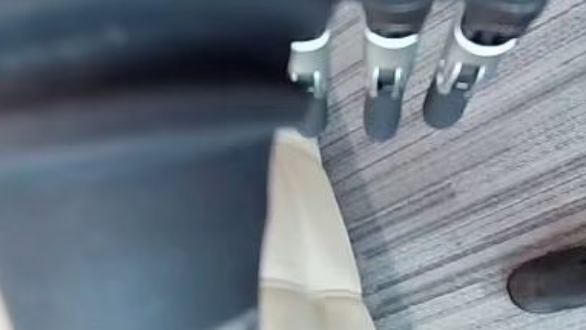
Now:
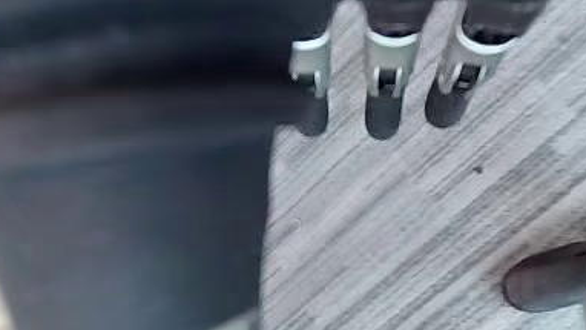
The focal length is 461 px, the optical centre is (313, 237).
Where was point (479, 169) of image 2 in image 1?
out of view
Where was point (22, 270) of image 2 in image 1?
on the gripper
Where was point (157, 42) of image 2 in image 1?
on the gripper
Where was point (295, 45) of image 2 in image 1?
on the gripper
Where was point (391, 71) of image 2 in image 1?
on the gripper
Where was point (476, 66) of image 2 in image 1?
on the gripper
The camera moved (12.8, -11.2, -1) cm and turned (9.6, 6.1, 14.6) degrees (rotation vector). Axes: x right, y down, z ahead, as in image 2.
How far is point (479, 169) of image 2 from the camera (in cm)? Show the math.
Match in image 1: out of view, so can't triangulate
Depth ≈ 57.4 cm
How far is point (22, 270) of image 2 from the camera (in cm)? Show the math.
Match in image 1: it moves with the camera, so can't triangulate
Depth ≈ 5.8 cm
